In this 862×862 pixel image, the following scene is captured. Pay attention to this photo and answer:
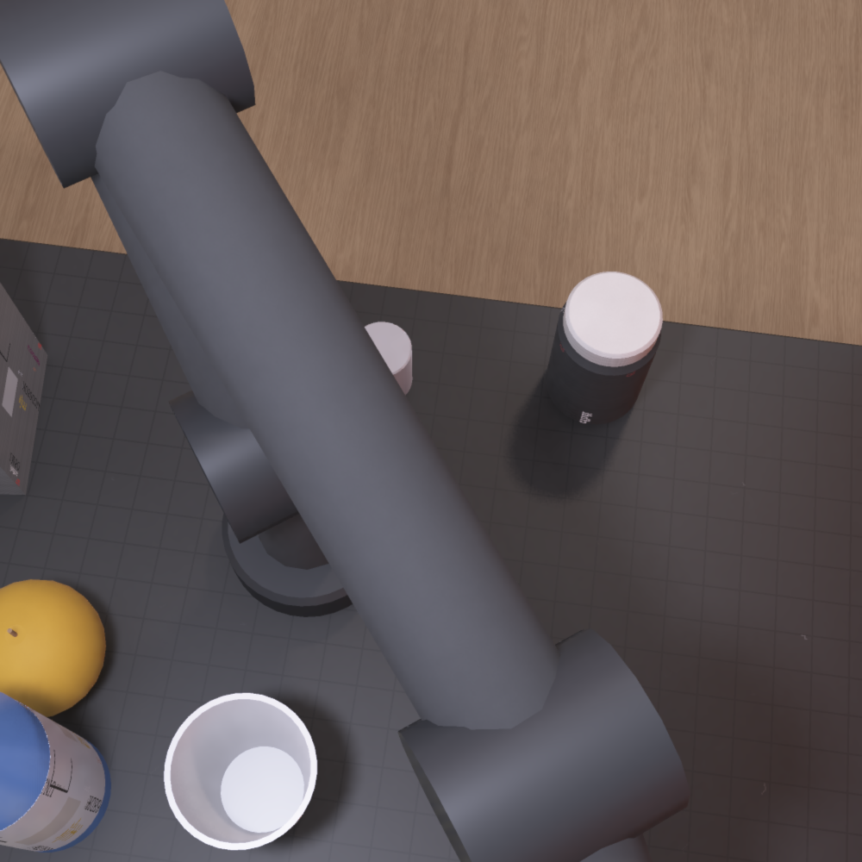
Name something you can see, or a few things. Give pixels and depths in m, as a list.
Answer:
- cup (240,771): 0.714 m

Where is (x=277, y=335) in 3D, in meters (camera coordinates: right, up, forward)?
(-0.056, 0.035, 0.454)

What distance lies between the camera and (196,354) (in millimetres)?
547

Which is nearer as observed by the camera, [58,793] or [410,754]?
[410,754]

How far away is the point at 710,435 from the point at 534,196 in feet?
3.062

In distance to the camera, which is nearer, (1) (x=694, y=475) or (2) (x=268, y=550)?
(2) (x=268, y=550)

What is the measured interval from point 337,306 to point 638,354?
286 mm

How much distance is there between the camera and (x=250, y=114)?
1719mm

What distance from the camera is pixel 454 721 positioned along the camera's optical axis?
0.452 meters

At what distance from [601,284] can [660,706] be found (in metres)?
0.249

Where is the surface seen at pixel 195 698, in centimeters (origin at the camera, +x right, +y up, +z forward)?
(-13.9, -15.7, 73.3)

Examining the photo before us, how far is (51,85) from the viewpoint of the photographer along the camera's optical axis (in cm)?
45.0

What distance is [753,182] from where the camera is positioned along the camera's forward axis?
168.4cm

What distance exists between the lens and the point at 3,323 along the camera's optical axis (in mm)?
729

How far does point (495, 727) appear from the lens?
44.7cm

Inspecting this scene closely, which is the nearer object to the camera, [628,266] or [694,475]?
[694,475]

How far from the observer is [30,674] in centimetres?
67.1

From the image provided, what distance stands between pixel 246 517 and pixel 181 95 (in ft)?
0.658
